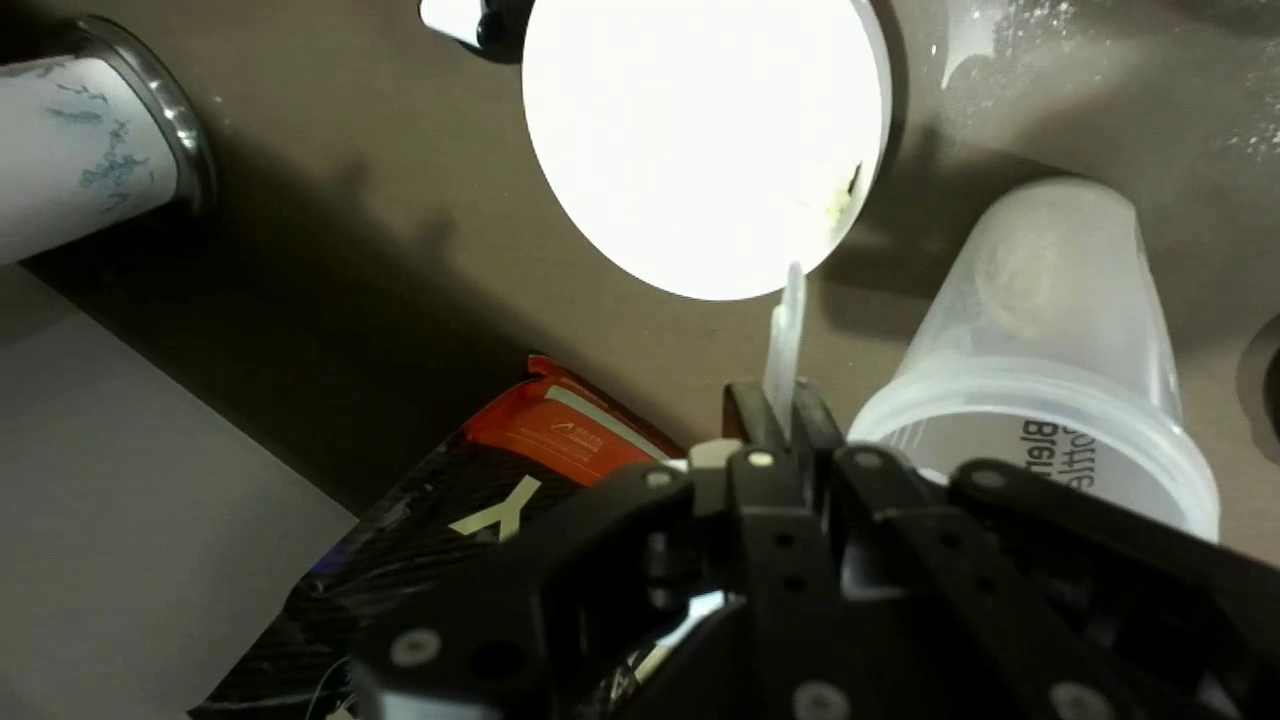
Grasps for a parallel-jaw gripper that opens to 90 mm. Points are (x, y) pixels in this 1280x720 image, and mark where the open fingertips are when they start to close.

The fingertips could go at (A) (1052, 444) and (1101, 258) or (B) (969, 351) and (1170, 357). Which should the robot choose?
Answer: A

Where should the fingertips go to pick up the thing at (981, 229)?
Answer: [[1126, 513], [1208, 288]]

